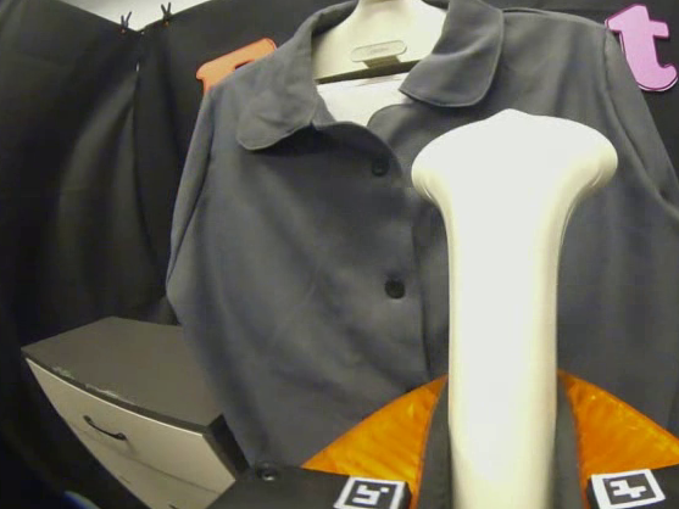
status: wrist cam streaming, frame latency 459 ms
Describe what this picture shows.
A dark grey collared shirt hangs in front of a black curtain, with a pale T-shaped object held by an orange-and-black gripper in the foreground and a drawer unit at lower left.
Which would the camera see as farther away: the point at (504, 295) or the spot at (241, 193)?
The spot at (241, 193)
How far apart are the point at (504, 295) and the dark grey button-up shirt at (294, 246) in real space, point to point?
Approximately 217 mm
From this vantage point, how far off is the spot at (661, 157)?
Approximately 187 mm
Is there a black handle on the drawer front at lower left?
Yes, the drawer front has a black handle.
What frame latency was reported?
459 ms
Pick the farther one: the spot at (334, 29) or the spot at (530, 246).
The spot at (334, 29)
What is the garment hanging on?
It's hanging on a cream-coloured hanger.
